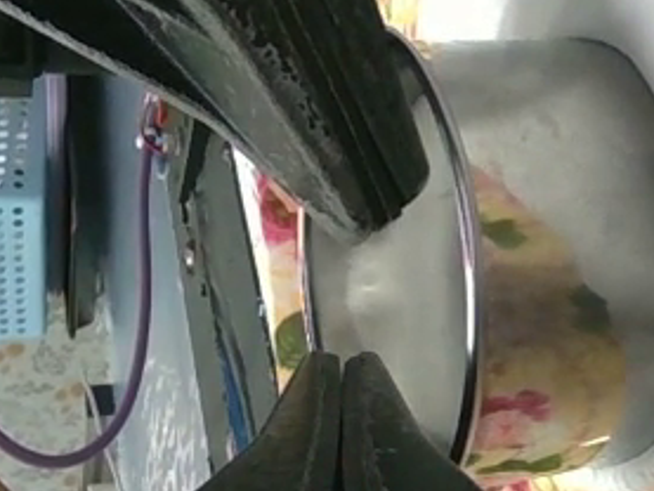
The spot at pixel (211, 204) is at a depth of 0.45 m.
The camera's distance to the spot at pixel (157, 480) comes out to 0.65 m.
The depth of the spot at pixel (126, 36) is 0.15 m.
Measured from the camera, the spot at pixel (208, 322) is 0.47 m away.
